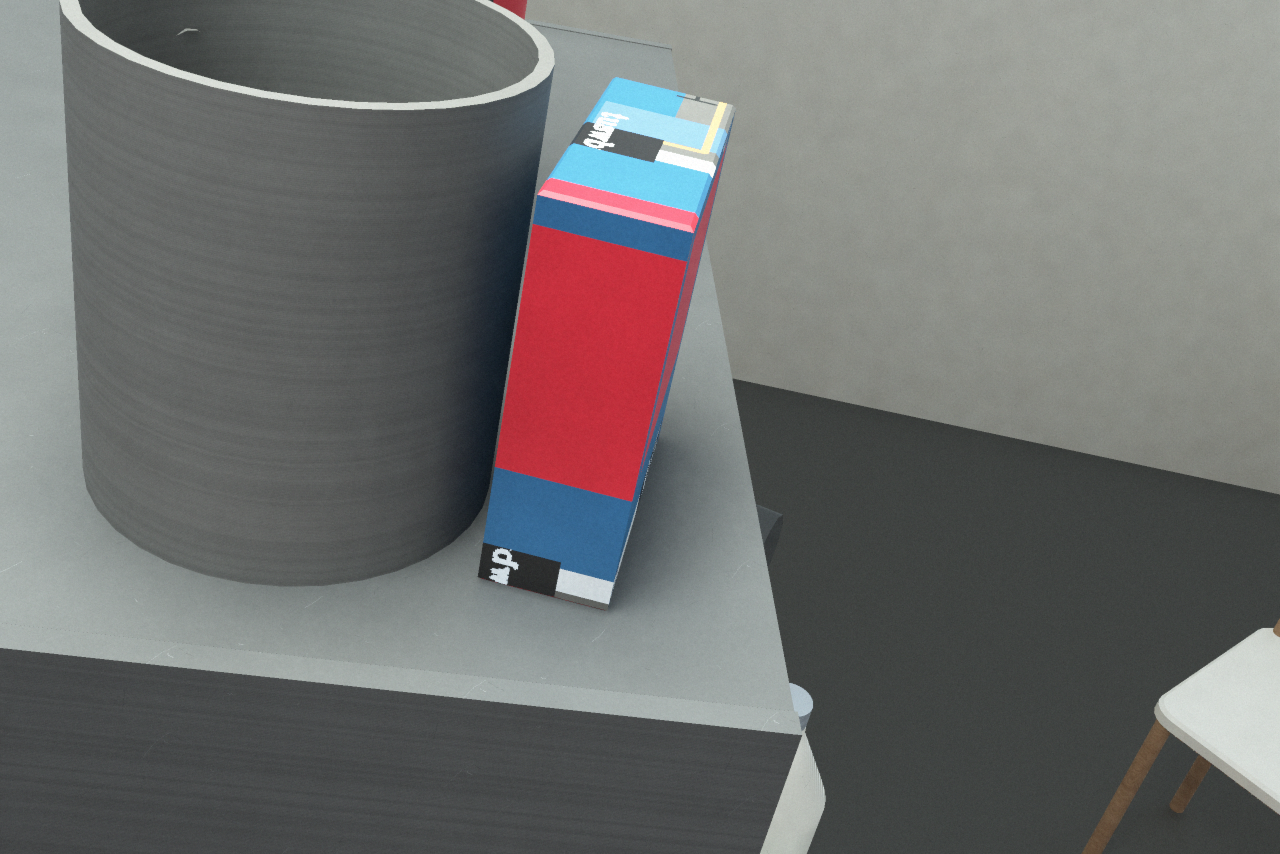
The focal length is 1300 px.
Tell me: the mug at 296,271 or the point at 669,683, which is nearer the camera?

the mug at 296,271

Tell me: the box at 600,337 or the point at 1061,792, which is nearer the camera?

the box at 600,337

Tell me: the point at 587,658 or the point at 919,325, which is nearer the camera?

the point at 587,658

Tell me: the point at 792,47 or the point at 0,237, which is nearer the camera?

the point at 0,237

